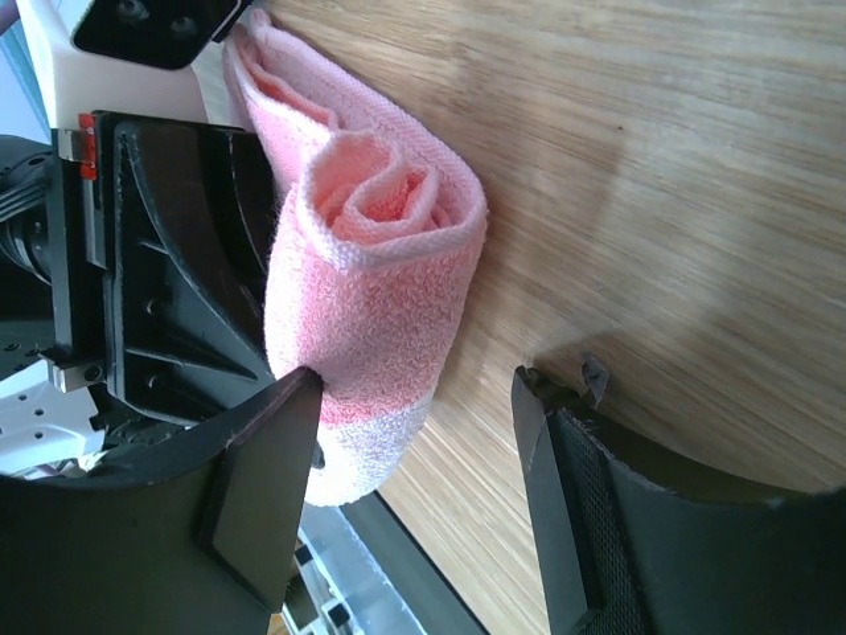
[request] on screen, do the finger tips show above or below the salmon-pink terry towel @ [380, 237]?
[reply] below
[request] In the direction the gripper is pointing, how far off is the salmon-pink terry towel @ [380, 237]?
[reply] 8mm
